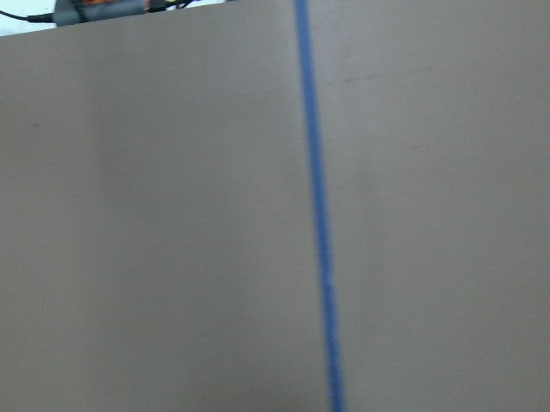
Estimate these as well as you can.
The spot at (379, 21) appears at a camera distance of 32.4 cm.
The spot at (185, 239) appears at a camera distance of 31.0 cm.
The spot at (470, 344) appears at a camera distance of 29.2 cm.
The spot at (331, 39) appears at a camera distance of 32.5 cm.
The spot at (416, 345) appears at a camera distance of 29.0 cm.
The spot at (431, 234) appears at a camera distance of 29.7 cm.
